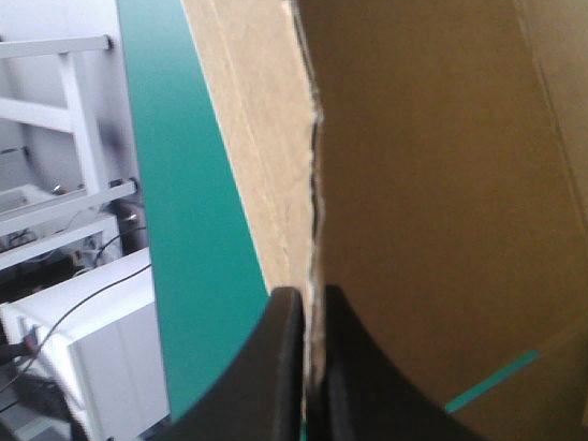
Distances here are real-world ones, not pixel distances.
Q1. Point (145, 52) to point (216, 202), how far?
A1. 14 centimeters

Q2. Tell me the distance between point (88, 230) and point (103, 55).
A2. 67 centimeters

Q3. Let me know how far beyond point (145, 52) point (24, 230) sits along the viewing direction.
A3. 156 centimeters

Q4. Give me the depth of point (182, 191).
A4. 48 centimeters

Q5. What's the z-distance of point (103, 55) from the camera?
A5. 187 centimeters

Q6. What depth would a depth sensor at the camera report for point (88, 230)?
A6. 209 centimeters

